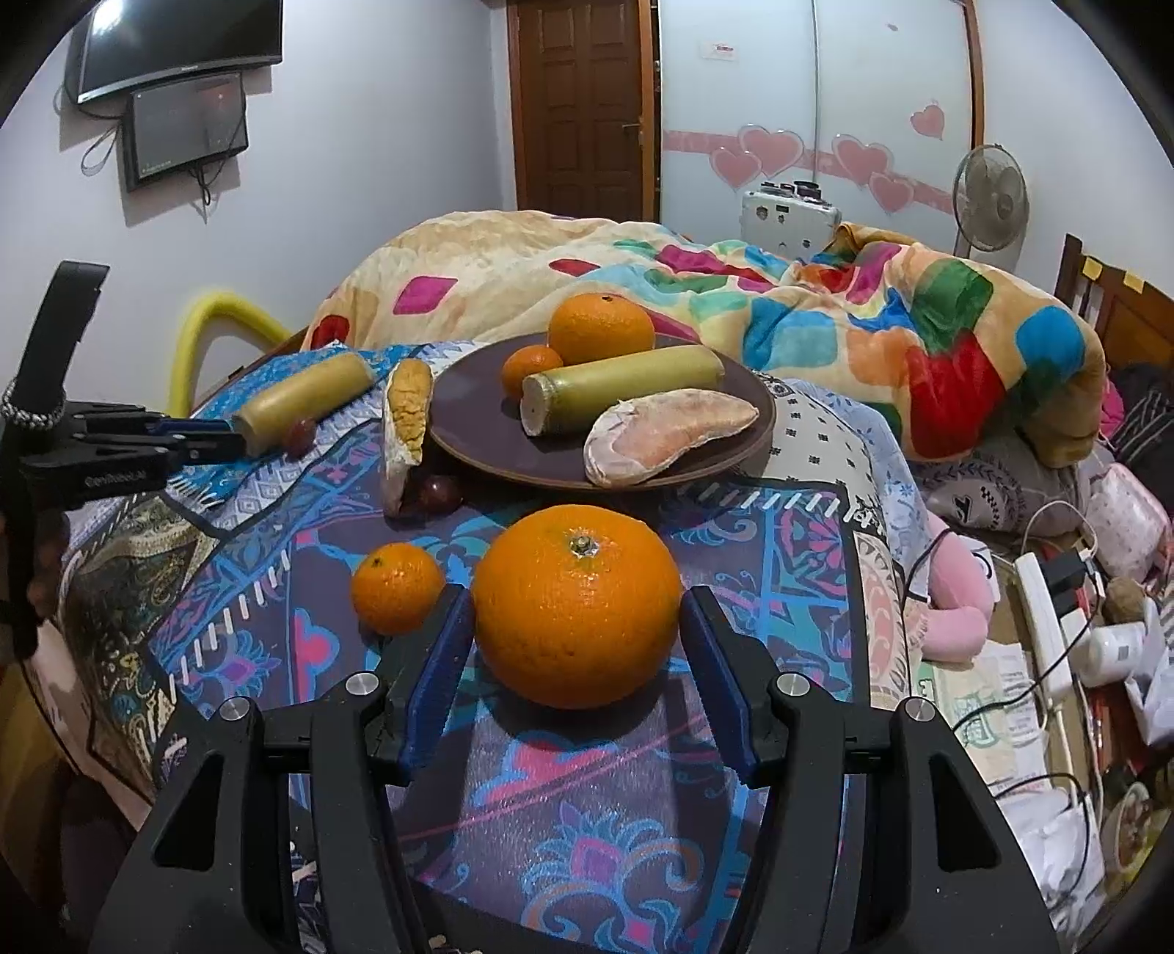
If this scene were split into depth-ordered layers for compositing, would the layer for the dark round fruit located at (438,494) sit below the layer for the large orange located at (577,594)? yes
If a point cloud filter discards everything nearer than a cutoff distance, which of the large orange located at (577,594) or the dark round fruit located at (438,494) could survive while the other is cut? the dark round fruit
